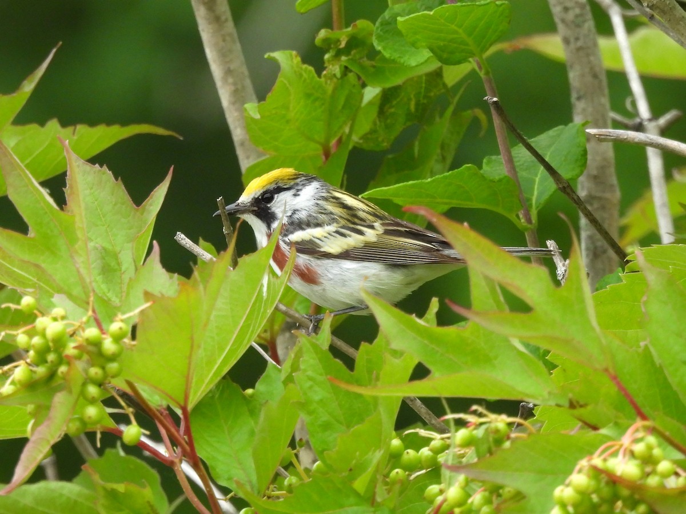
Compute the depth difference, the bird at (343, 242) minus point (333, 105). A rough figure will do. -> Approximately 0.13 m.
Let me know the depth of point (94, 230). A rough figure will do. -> Roughly 0.30 m from the viewpoint.
What depth does the camera see point (185, 320) at? A rough figure will do. -> Somewhere near 0.27 m.
How far into the scene is point (491, 344), counting from the camera? A rough figure will do. -> Depth: 0.27 m.
